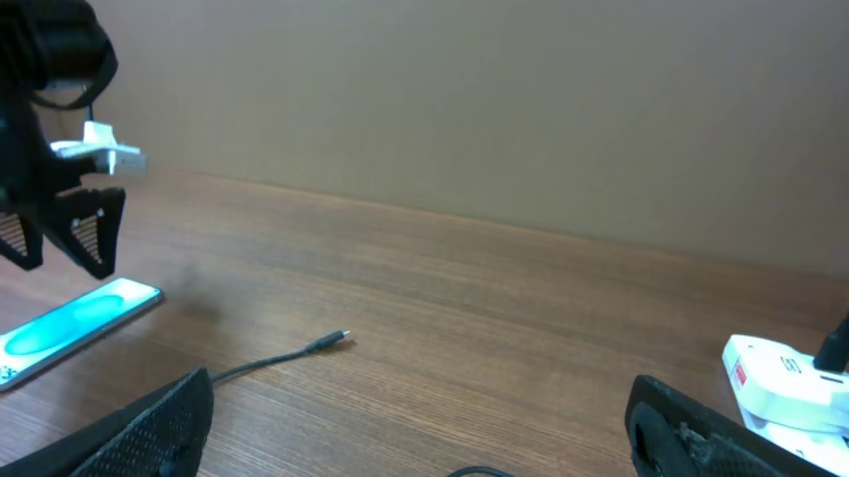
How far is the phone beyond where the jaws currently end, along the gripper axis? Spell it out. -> Twenty-two centimetres
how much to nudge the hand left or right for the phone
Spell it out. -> Thirty-two centimetres to the left
